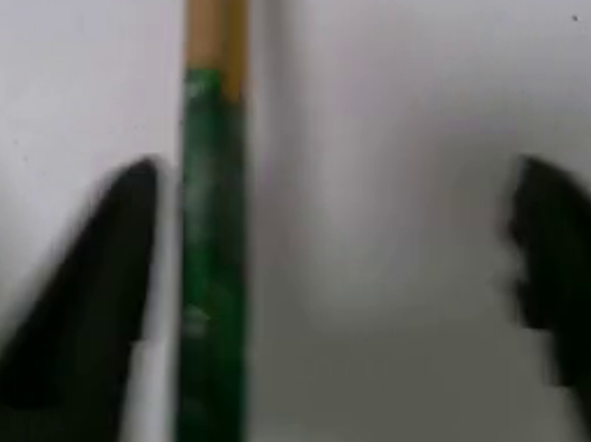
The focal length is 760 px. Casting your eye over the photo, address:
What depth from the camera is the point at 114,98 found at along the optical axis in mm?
176

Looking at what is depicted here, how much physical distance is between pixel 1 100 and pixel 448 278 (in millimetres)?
113

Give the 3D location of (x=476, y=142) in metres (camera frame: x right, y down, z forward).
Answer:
(0.038, -0.017, 0.162)

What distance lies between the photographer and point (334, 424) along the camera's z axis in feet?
0.588

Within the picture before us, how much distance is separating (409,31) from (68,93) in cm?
8.0

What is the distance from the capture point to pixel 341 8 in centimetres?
15.7

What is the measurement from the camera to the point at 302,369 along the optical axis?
0.177m

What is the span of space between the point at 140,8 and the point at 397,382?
10.3 cm

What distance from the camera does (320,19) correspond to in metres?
0.158

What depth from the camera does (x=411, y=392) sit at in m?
0.174

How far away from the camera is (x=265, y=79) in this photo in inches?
6.45

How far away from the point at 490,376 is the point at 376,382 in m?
0.026

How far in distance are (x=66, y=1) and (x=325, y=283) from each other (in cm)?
8.8

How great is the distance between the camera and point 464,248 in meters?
0.167

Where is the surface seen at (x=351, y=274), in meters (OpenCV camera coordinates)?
(0.012, 0.012, 0.170)

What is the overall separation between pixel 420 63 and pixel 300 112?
2.7 centimetres

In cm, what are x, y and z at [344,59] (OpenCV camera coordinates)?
(1.0, -3.4, 15.9)

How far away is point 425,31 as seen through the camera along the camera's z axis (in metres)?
0.157
